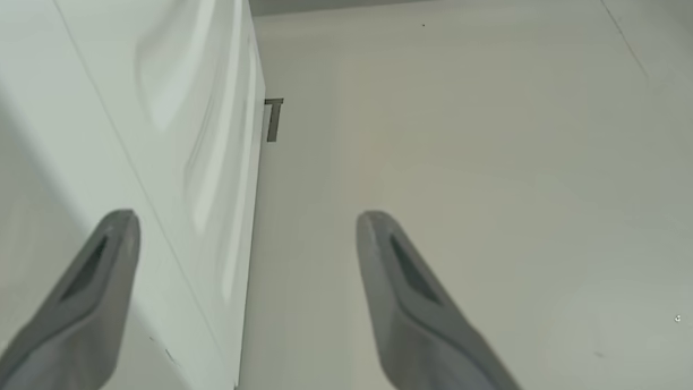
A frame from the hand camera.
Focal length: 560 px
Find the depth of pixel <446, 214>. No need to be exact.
604 mm
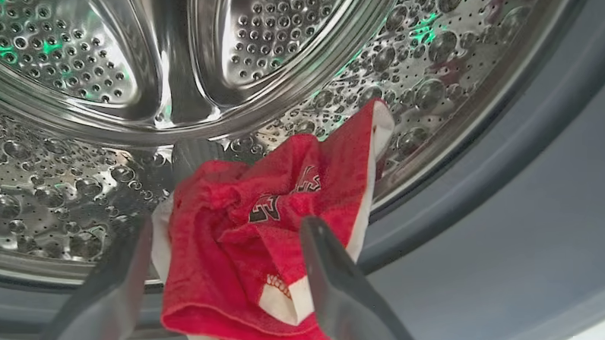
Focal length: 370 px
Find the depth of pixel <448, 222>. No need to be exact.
176 mm
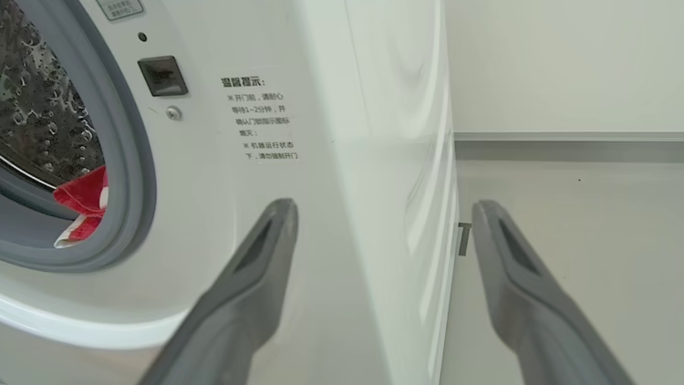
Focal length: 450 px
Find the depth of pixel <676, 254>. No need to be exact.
651 mm
